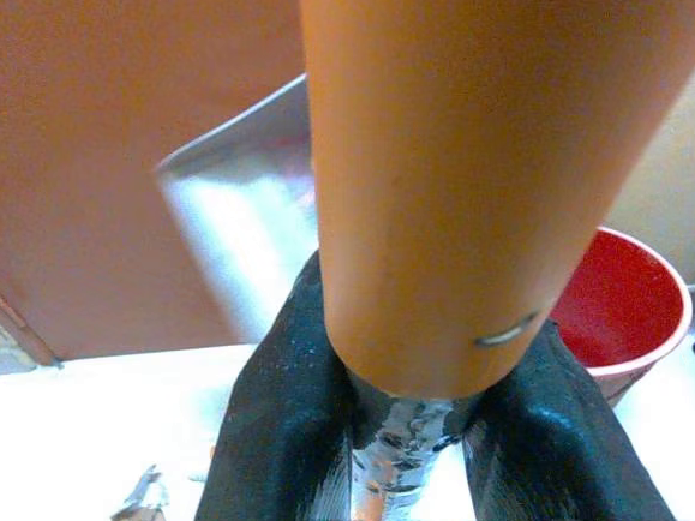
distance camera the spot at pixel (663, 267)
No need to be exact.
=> 26 inches.
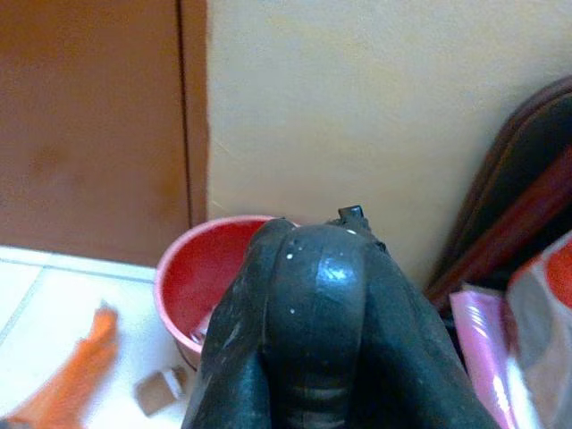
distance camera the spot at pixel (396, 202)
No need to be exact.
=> 24 inches.
